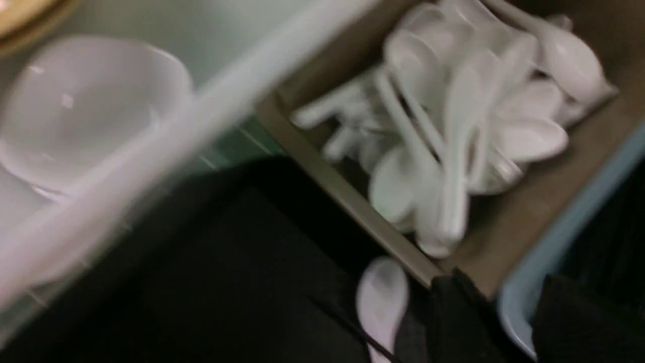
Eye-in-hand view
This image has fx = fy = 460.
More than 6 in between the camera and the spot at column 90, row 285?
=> Yep.
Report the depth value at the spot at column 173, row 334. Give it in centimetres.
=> 34.6
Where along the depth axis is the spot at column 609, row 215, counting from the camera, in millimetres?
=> 412
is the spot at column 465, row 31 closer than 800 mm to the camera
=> Yep.
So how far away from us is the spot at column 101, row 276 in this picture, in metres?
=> 0.345
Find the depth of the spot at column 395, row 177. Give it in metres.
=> 0.341
